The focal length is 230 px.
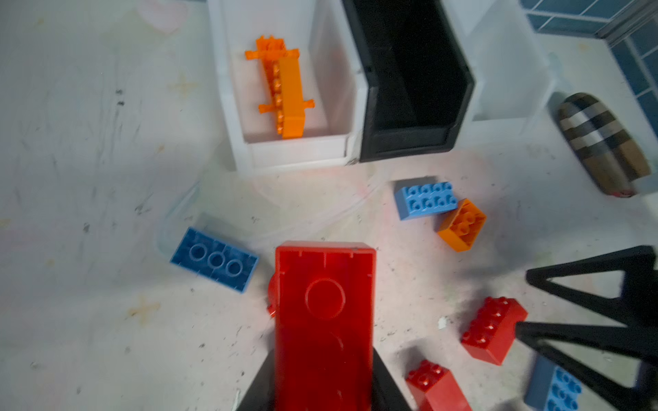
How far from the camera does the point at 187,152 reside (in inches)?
9.24

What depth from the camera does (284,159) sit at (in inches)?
8.47

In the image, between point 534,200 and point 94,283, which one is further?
point 534,200

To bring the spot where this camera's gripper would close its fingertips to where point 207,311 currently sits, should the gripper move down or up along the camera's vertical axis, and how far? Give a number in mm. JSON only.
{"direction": "down", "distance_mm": 25}

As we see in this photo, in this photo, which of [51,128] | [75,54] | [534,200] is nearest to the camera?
[51,128]

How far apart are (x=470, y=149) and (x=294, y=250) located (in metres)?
0.341

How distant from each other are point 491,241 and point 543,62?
0.665 ft

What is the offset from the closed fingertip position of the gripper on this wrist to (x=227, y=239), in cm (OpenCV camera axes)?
(-9.1, -3.3, 12.6)

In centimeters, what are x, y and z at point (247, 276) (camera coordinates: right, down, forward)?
(-6.4, 4.6, 19.9)

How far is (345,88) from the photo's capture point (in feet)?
0.725

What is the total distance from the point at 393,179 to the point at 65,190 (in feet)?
1.058

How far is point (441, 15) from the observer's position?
249 mm

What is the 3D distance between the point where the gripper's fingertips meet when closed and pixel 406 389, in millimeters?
184

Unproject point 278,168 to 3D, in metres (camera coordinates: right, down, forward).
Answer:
(-0.041, -0.045, 0.216)

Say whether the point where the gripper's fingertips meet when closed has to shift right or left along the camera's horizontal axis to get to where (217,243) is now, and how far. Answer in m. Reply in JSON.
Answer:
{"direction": "left", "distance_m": 0.091}

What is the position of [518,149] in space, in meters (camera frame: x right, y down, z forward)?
(0.289, -0.098, 0.338)

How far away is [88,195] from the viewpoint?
0.206 meters

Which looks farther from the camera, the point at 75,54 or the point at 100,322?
the point at 75,54

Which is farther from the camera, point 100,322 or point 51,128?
point 51,128

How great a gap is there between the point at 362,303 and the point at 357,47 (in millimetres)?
222

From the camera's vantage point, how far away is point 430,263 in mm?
261

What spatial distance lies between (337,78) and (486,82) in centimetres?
24.3

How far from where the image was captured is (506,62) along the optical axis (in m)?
0.300

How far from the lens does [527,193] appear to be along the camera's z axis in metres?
0.320

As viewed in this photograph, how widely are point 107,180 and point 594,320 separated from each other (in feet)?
1.869

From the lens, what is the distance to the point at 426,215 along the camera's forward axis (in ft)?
0.873

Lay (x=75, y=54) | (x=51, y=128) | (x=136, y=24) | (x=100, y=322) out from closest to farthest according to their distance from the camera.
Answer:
(x=100, y=322) → (x=51, y=128) → (x=75, y=54) → (x=136, y=24)
